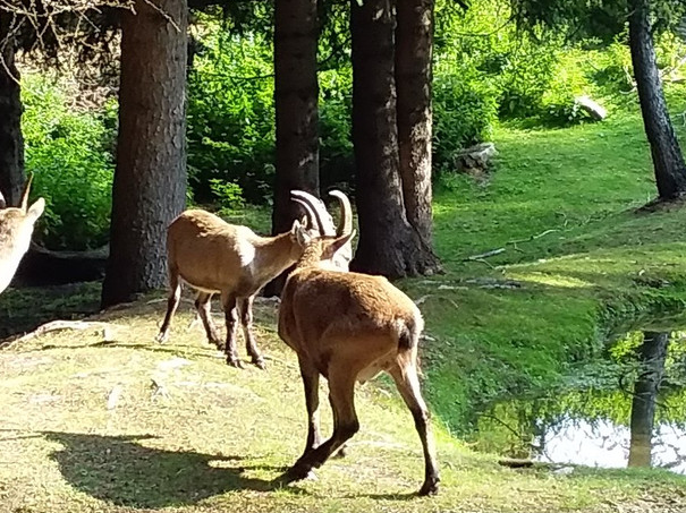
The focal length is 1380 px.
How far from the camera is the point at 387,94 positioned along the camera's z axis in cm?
1401

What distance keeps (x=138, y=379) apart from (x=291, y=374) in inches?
50.5

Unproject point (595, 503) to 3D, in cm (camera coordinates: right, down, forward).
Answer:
(122, 120, 669)

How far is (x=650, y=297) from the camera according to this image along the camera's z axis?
1488 cm

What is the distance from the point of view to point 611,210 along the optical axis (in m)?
21.9

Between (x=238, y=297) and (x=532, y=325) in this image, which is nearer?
(x=238, y=297)

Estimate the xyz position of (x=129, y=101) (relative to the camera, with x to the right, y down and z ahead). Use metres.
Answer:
(-1.80, -1.31, 11.71)

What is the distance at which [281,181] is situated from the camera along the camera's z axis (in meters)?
13.5

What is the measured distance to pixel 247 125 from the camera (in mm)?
23933

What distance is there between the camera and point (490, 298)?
13.1m

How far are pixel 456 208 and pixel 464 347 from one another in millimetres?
11063

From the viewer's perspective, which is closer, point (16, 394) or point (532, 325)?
point (16, 394)

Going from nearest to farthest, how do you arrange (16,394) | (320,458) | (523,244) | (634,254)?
(320,458)
(16,394)
(634,254)
(523,244)

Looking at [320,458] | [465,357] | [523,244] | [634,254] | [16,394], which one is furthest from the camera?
[523,244]

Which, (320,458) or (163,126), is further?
(163,126)

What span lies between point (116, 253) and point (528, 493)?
20.2ft

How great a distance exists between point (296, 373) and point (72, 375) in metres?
1.63

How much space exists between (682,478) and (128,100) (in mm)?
6061

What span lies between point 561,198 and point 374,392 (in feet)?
44.7

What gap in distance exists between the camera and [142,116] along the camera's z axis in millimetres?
11673

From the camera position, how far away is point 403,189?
1482cm

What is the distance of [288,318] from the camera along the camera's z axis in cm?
705

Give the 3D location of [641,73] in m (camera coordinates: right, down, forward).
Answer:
(4.30, -2.65, 20.08)
